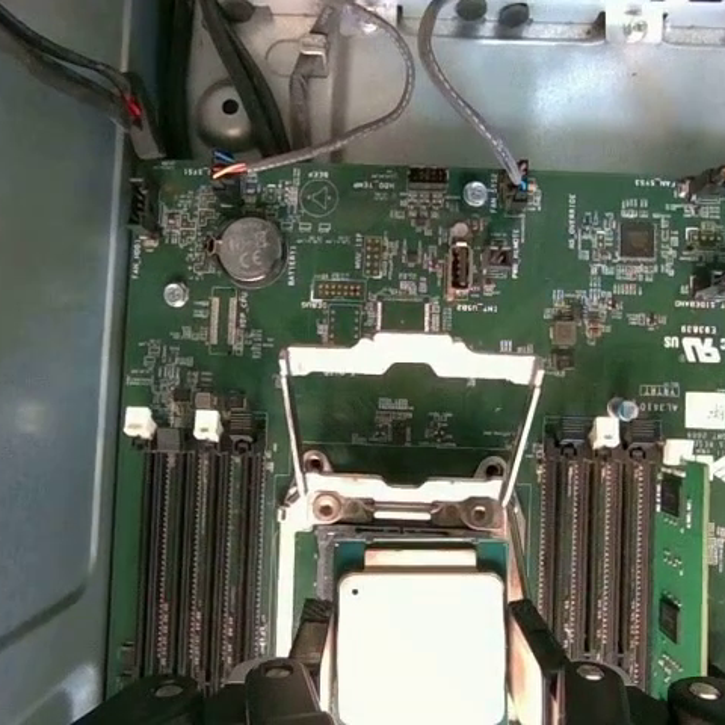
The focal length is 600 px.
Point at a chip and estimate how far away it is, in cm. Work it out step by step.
Position in the image: (638, 234)
Edge pixels: (637, 221), (637, 259)
Apparent size = 259 − 221 = 38 px
Real size ≈ 1.2 cm
Distance = focal length × real size ÷ apparent size = 600 × 1.2 ÷ 38 = 18.9 cm
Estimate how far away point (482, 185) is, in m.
0.188
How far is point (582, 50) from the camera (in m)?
0.207
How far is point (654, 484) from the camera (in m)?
0.179
